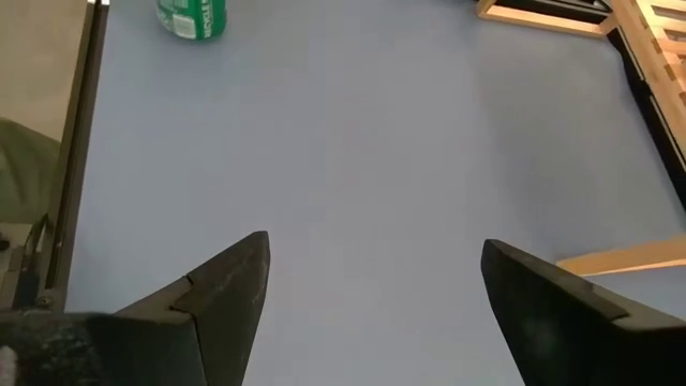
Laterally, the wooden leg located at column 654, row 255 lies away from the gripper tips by 10.0 in to the right.
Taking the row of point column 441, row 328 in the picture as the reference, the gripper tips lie above it.
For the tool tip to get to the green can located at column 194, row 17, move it 6.0 in to the left, 3.8 in up and 10.2 in forward.
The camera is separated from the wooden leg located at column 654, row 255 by 11.6 in.
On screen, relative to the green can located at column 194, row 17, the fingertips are lower.
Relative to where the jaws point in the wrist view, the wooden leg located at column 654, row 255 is 3.8 in down.
